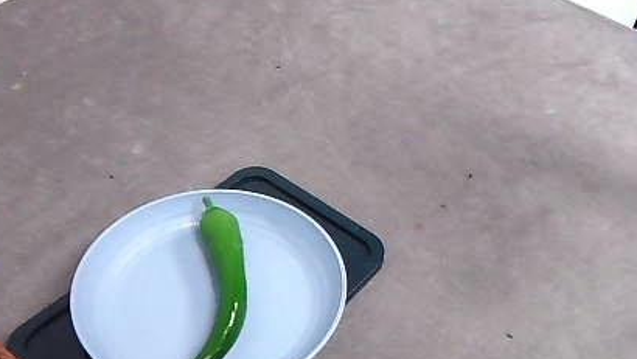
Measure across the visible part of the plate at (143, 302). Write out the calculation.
Actual size ~ 20.3 cm
Edge pixels: (70, 295), (345, 295)
Apparent size = 345 - 70 = 275 px
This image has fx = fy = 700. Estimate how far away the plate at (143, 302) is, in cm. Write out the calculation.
Distance from the camera = focal length * actual size / apparent size = 700 * 20.3 / 275 = 51.7 cm
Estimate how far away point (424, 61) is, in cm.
79.8
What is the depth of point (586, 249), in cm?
64.4
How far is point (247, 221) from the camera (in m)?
0.60
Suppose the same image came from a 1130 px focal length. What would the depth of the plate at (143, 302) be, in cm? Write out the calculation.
Distance from the camera = focal length * actual size / apparent size = 1130 * 20.3 / 275 = 83.4 cm
